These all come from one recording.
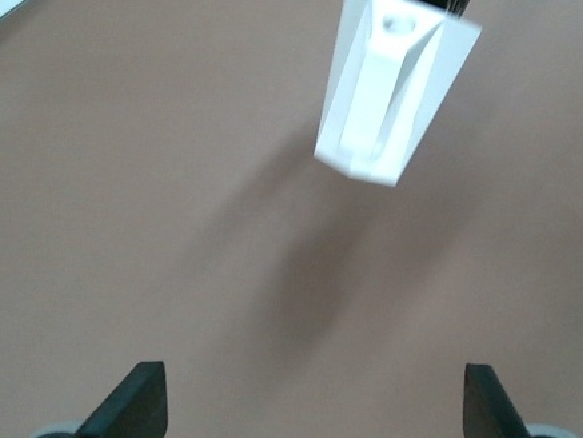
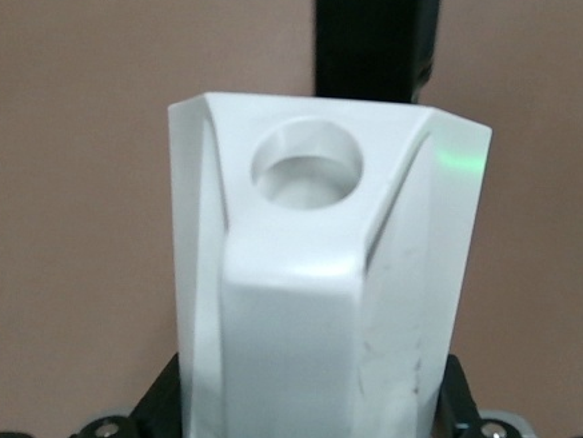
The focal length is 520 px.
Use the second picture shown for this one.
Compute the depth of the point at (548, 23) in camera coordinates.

58.4 centimetres.

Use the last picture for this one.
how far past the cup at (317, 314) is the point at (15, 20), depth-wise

Around 42.4 centimetres, I think.

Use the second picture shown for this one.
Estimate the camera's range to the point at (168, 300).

Its depth is about 50.0 centimetres.

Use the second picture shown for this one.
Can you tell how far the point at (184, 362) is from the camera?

It's 14.4 centimetres away.

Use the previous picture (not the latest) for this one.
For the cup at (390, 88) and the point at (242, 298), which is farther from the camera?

My answer is the point at (242, 298).

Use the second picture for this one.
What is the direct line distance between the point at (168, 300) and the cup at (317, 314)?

My estimate is 40.7 centimetres.

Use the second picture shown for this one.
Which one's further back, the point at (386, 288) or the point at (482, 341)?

That would be the point at (482, 341).

